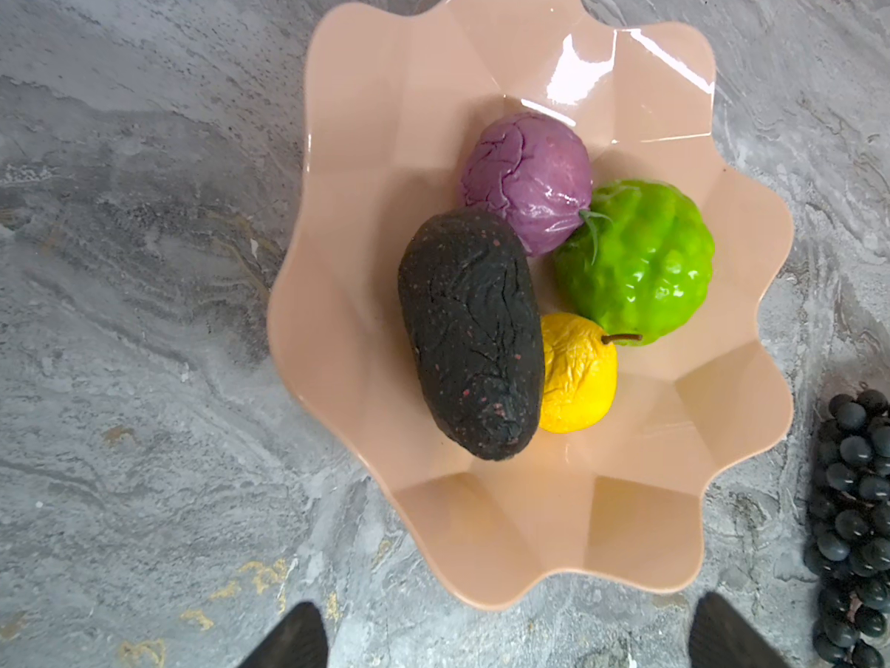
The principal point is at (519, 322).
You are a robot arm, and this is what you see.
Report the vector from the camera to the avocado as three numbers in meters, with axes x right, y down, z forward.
(-0.015, -0.020, 0.177)
